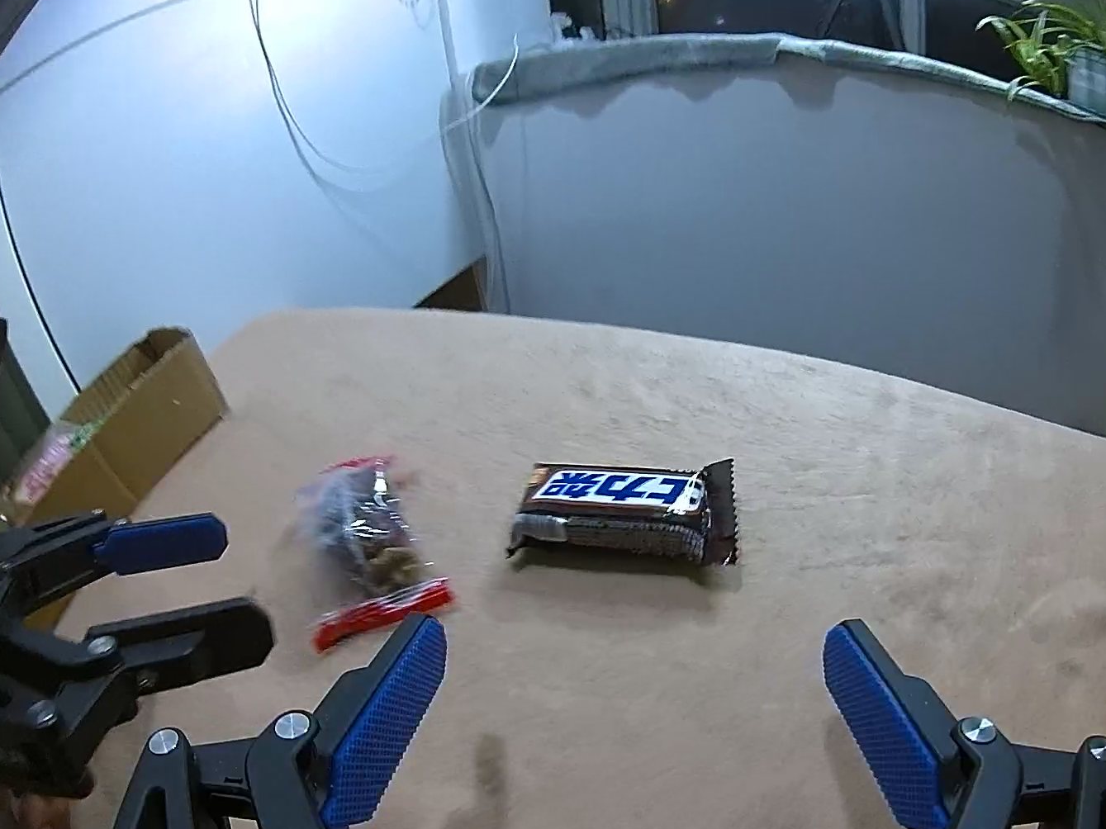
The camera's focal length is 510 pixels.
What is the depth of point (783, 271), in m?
0.605
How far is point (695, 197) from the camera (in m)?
0.581
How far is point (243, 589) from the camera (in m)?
0.172
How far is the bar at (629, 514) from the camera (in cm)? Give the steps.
Real span: about 7.5 cm
Edges: (514, 517), (736, 513)
Apparent span = sqrt((736 - 514)^2 + (517 - 513)^2) = 222 px
Depth = focal length * real span / apparent span = 510 * 7.5 / 222 = 17.2 cm
